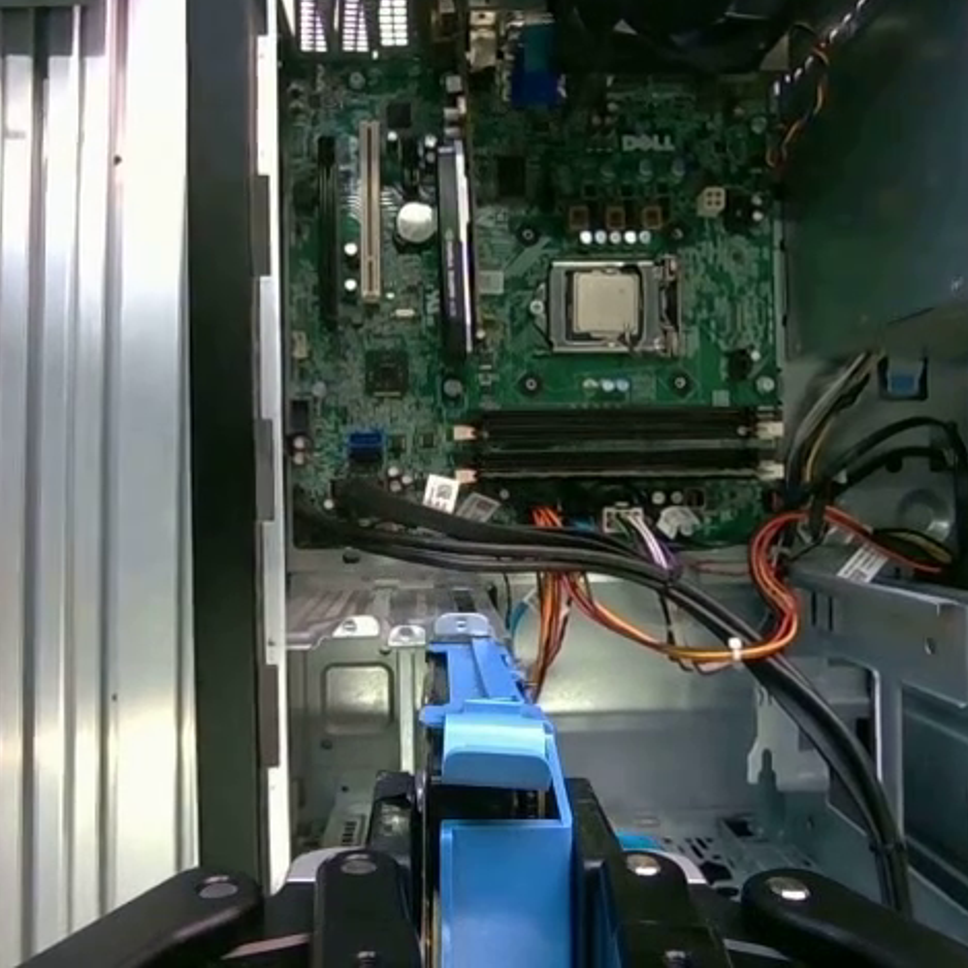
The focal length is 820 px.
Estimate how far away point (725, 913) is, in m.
0.107
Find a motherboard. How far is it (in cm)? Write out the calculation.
Location: (531, 271)
Edges: (531, 19), (531, 504)
Apparent size = 504 - 19 = 485 px
Physical size ≈ 22.6 cm
Distance = focal length · physical size / apparent size = 820 · 22.6 / 485 = 38.2 cm
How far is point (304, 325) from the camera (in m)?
0.403
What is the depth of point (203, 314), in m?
0.246
